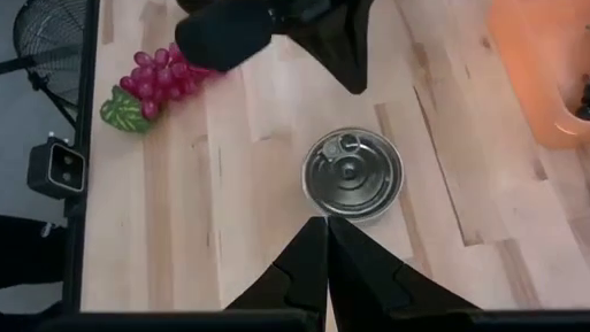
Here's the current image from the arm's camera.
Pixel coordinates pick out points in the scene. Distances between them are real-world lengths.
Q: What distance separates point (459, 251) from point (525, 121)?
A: 14.2 cm
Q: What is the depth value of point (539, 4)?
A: 39.3 cm
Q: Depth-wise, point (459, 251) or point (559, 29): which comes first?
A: point (459, 251)
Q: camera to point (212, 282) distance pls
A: 34.6 cm
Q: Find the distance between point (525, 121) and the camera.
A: 35.2 cm
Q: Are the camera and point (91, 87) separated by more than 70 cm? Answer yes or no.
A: no
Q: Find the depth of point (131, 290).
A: 35.6 cm
